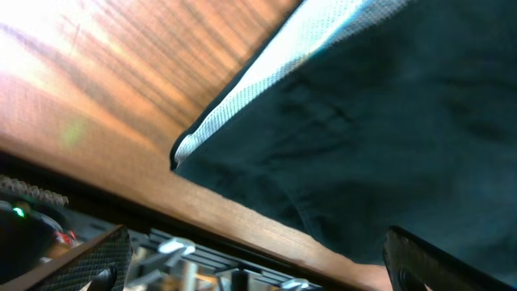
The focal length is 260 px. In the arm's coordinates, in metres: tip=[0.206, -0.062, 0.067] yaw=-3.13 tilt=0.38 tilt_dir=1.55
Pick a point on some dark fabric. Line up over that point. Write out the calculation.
Dark fabric: pixel (370, 146)
Where the gripper would land: (260, 100)
Gap right in the picture ≈ 0.075 m
Gap up in the picture ≈ -0.037 m
Picture right, in the arm's axes = (cos(yaw), sin(yaw)) = (cos(-3.13), sin(-3.13)) = (-1.000, -0.012)
Picture up, in the arm's axes = (-sin(yaw), cos(yaw)) = (0.012, -1.000)
Move = gap right × picture right + gap up × picture up = 0.075 × (-1.000, -0.012) + (-0.037) × (0.012, -1.000) = (-0.075, 0.036) m
Goal = tip + move = (0.206, -0.062) + (-0.075, 0.036) = (0.131, -0.026) m
Distance to move = √((-0.075)² + 0.036²) = 0.083 m
Lined up already (within 0.02 m)? 0.083 ≥ 0.02, so no
